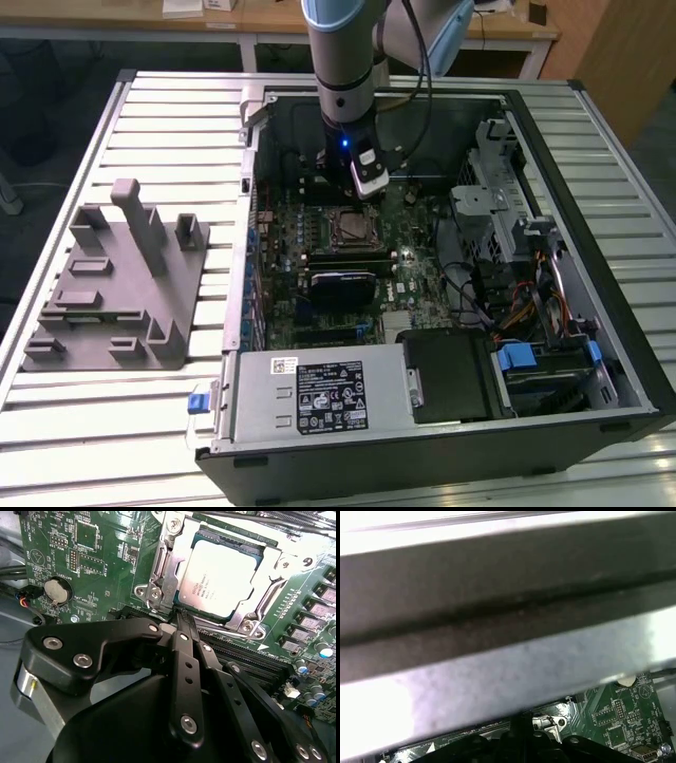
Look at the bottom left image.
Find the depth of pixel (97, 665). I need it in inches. About 3.0 inches
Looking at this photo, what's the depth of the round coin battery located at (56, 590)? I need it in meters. About 0.166 meters
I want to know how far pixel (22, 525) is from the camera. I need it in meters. About 0.150 meters
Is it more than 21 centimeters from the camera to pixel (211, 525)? No
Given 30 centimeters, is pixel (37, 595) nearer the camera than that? Yes
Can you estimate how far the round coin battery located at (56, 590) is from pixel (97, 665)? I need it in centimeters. About 12.0 centimeters
